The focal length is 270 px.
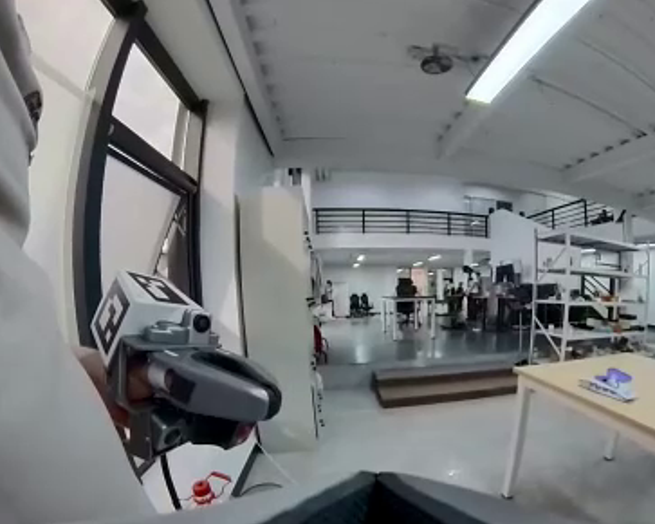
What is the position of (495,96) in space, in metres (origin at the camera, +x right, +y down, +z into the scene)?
(1.188, -1.343, 1.784)

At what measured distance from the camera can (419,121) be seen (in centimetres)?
288.0

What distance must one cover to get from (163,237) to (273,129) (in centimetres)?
171.4

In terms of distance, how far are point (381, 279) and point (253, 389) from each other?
593.6 cm

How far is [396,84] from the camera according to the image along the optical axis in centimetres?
231.5

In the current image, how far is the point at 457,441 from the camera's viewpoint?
65.08 inches

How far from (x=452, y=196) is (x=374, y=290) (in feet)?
8.758

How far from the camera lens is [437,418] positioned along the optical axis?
208.8cm

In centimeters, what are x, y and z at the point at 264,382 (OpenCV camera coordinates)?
(-5.4, 9.4, 20.5)

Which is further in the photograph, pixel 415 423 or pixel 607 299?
pixel 607 299

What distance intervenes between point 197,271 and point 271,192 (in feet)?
2.458

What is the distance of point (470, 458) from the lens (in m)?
1.415

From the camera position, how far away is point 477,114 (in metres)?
2.331

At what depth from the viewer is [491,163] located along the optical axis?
3.302 m

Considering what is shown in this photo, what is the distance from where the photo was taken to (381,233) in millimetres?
5661

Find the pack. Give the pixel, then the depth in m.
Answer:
[612, 383], 0.609 m

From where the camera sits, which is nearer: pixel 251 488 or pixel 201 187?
pixel 251 488
